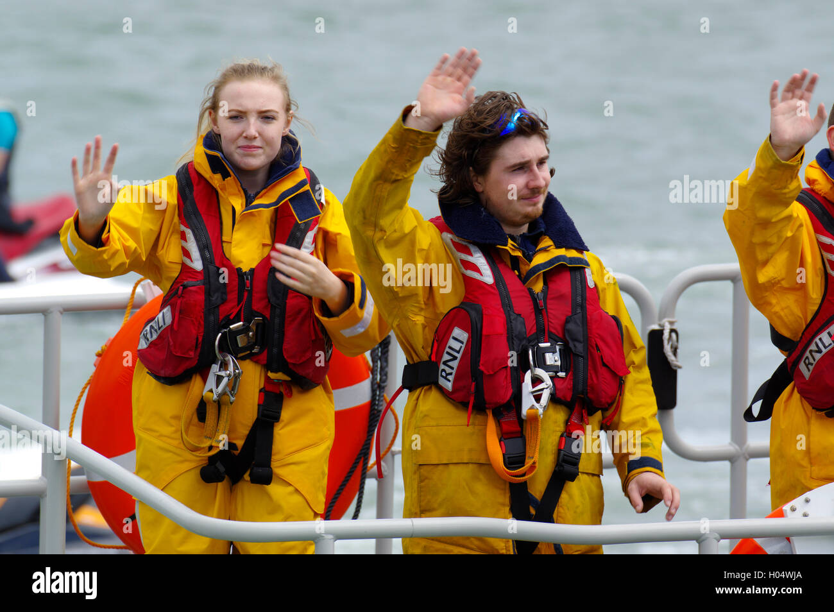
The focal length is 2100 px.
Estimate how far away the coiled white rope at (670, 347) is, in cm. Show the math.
Endpoints: (667, 318), (674, 369)
Physical span ≈ 16.4 cm
Span in the image = sqrt((674 - 667)^2 + (369 - 318)^2) = 51 px
Distance from the camera = focal length * physical span / span in the image = 2100 * 16.4 / 51 = 675.3 cm
